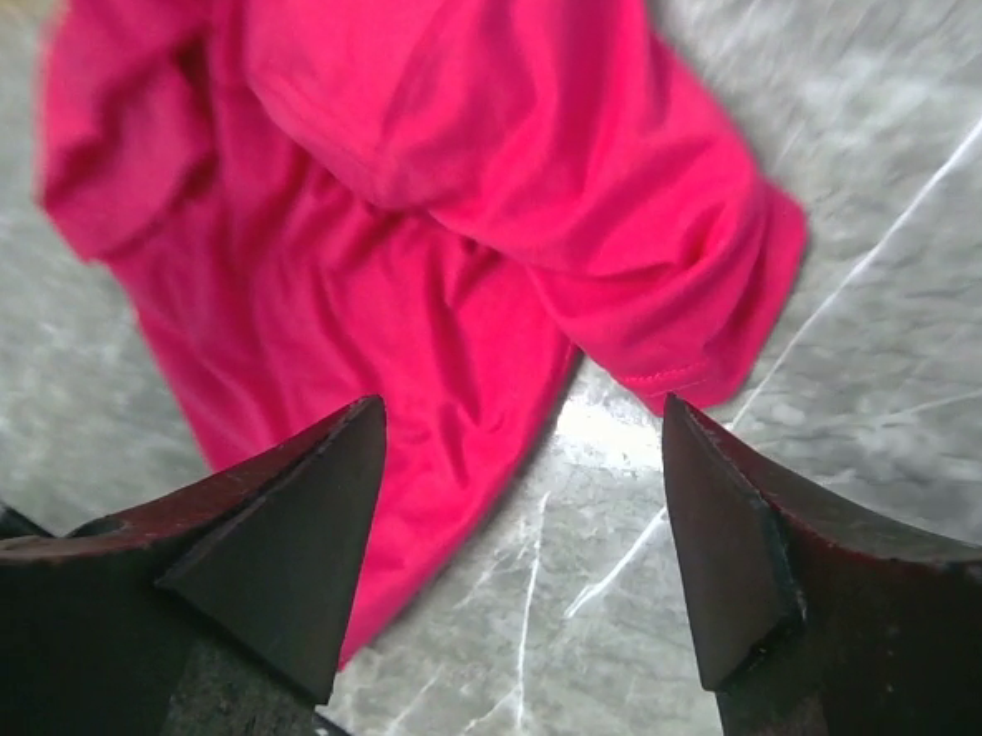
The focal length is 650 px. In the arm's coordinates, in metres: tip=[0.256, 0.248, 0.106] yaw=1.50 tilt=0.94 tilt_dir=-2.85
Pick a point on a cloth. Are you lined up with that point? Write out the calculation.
Cloth: at (410, 171)
Where the gripper would land if it went straight down: (635, 385)
Offset right in the picture ≈ -0.073 m
Offset up in the picture ≈ 0.074 m
Picture right, in the arm's axes = (cos(yaw), sin(yaw)) = (cos(1.50), sin(1.50)) = (0.071, 0.997)
Picture up, in the arm's axes = (-sin(yaw), cos(yaw)) = (-0.997, 0.071)
Move = offset right × picture right + offset up × picture up = -0.073 × (0.071, 0.997) + 0.074 × (-0.997, 0.071) = (-0.079, -0.068) m
Target = tip + move = (0.256, 0.248) + (-0.079, -0.068) = (0.177, 0.180) m
Length of the move = √((-0.079)² + (-0.068)²) = 0.104 m
Lined up (within 0.02 m)? 0.104 ≥ 0.02, so no
